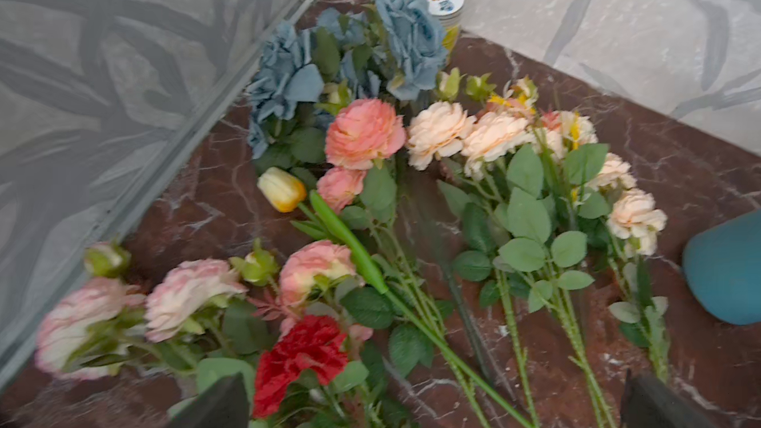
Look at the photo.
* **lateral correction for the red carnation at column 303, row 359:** Left
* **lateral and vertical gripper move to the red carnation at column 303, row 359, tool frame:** Left by 9 centimetres, down by 13 centimetres
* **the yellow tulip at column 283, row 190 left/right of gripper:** Left
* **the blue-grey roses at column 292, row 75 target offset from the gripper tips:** Left by 14 centimetres, up by 0 centimetres, forward by 31 centimetres
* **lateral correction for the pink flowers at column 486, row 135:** Right
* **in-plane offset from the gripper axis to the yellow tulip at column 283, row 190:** Left by 14 centimetres, down by 9 centimetres
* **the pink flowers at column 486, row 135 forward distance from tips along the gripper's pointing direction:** 28 centimetres
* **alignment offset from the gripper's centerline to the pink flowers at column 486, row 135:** Right by 5 centimetres, down by 4 centimetres
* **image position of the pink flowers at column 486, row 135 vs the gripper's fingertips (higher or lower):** Higher
